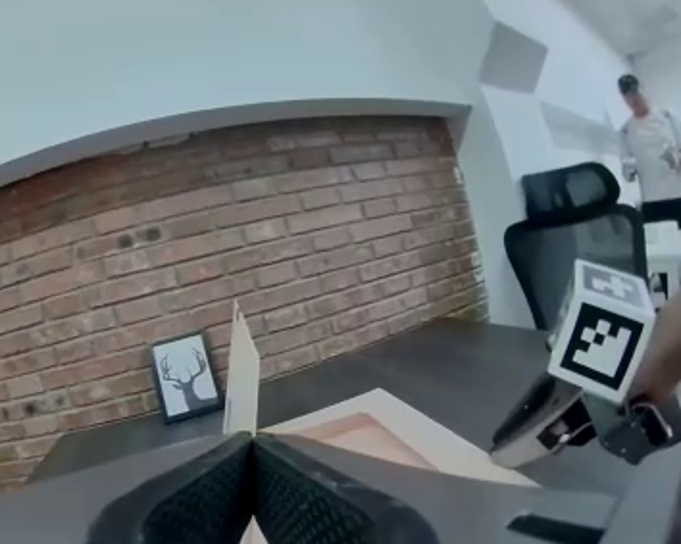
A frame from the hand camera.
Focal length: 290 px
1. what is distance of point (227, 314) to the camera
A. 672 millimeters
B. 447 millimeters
A
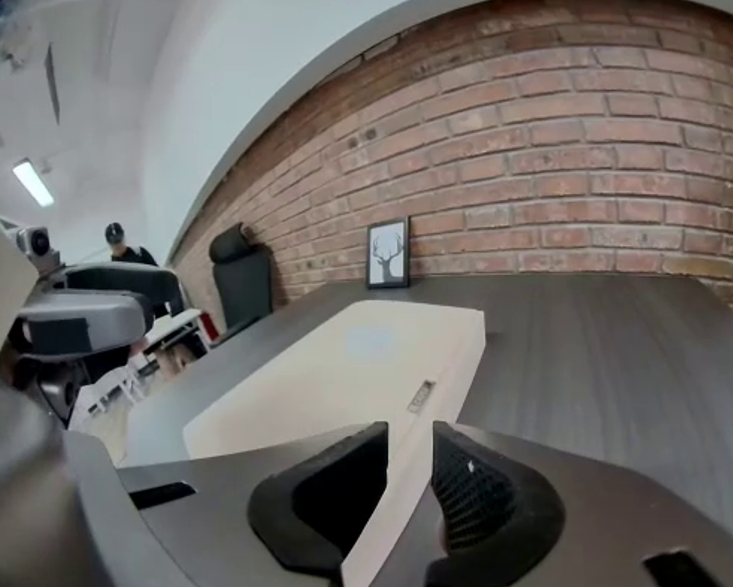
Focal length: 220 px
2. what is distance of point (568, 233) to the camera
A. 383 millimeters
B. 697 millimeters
A
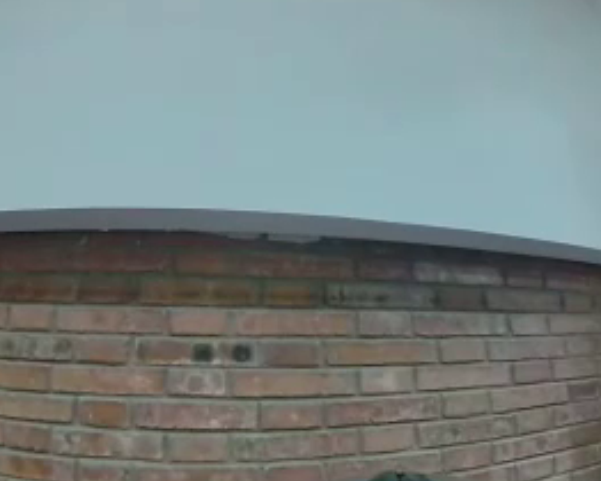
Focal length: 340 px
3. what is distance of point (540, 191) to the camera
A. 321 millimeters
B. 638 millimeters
B
